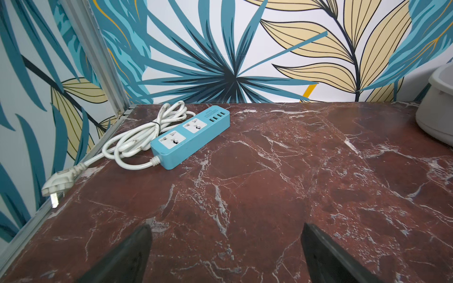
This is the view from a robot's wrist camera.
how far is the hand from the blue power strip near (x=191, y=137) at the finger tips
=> ~0.192 metres
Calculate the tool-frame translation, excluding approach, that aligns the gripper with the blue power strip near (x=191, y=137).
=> left: 0.058 metres, down: 0.029 metres
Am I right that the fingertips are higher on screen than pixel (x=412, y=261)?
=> yes
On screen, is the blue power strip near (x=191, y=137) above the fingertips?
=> yes
